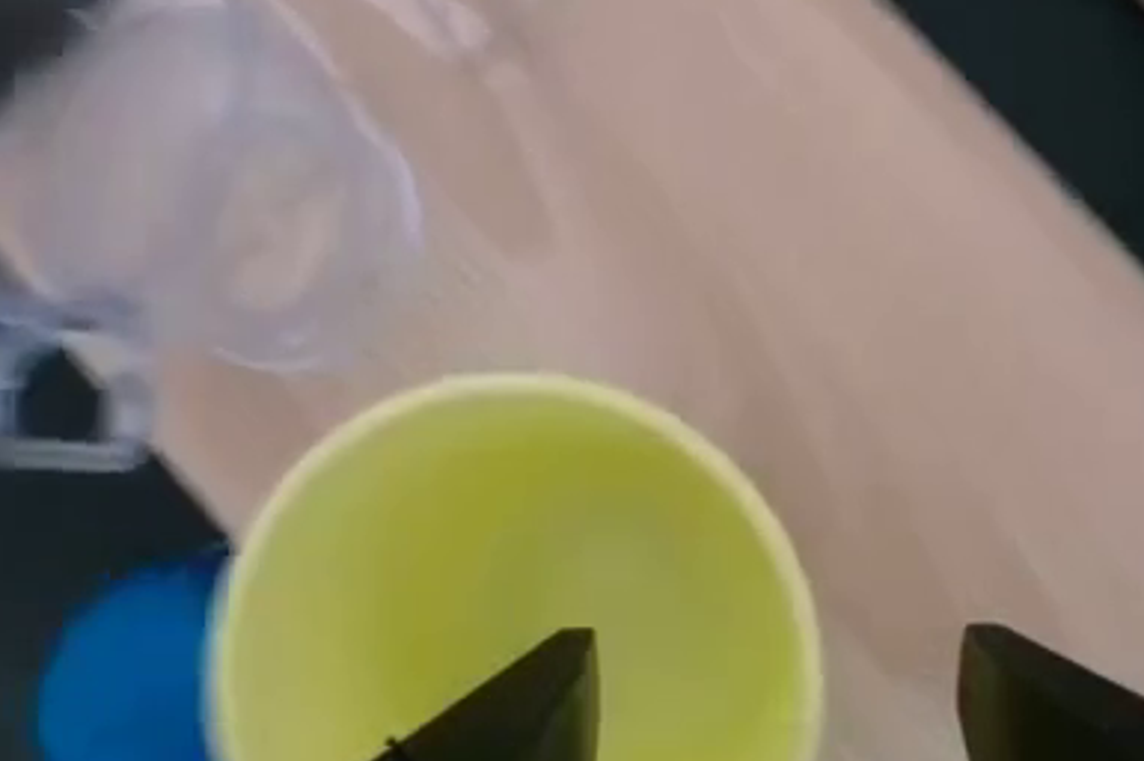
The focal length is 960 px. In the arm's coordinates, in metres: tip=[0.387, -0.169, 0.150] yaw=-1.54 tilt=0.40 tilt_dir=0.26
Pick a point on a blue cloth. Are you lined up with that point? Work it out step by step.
Blue cloth: pixel (123, 688)
Where the gripper would land: (779, 595)
Offset right in the picture ≈ -0.179 m
Offset up in the picture ≈ -0.029 m
Picture right, in the arm's axes = (cos(yaw), sin(yaw)) = (cos(-1.54), sin(-1.54)) = (0.031, -1.000)
Picture up, in the arm's axes = (-sin(yaw), cos(yaw)) = (1.000, 0.031)
Move = offset right × picture right + offset up × picture up = -0.179 × (0.031, -1.000) + (-0.029) × (1.000, 0.031) = (-0.035, 0.178) m
New position = tip + move = (0.387, -0.169) + (-0.035, 0.178) = (0.352, 0.009) m
Distance to move = √((-0.035)² + 0.178²) = 0.181 m
Lined up (within 0.02 m)? 0.181 ≥ 0.02, so no
